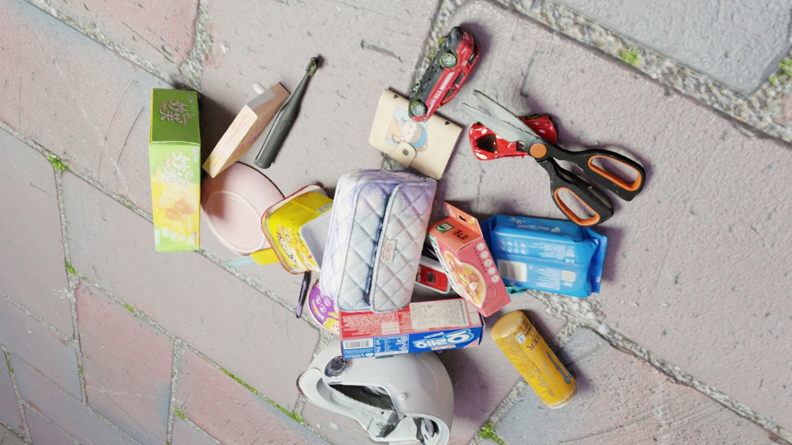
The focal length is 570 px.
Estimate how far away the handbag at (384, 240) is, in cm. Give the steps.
Edge pixels: (389, 170), (360, 311)
Physical size: about 19.3 cm
Size in the image = sqrt((389 - 360)^2 + (311 - 170)^2) = 144 px
Depth = focal length * physical size / size in the image = 570 * 19.3 / 144 = 76.4 cm
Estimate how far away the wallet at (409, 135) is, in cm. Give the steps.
Edge pixels: (374, 115), (451, 155)
Physical size: about 11.4 cm
Size in the image = sqrt((451 - 374)^2 + (155 - 115)^2) = 87 px
Depth = focal length * physical size / size in the image = 570 * 11.4 / 87 = 74.7 cm
